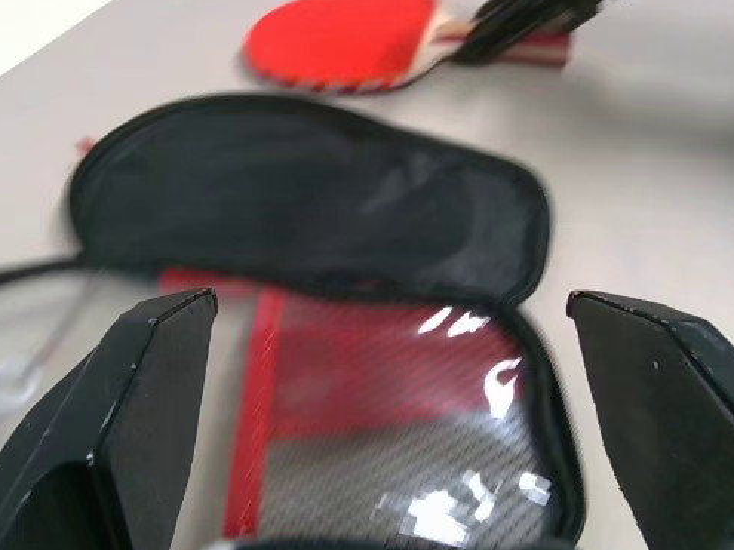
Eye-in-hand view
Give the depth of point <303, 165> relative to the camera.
0.354 m

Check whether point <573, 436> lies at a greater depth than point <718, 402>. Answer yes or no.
yes

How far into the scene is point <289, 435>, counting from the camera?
0.223 m

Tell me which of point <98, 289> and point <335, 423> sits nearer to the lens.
point <335, 423>

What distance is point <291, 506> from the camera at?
0.208 m

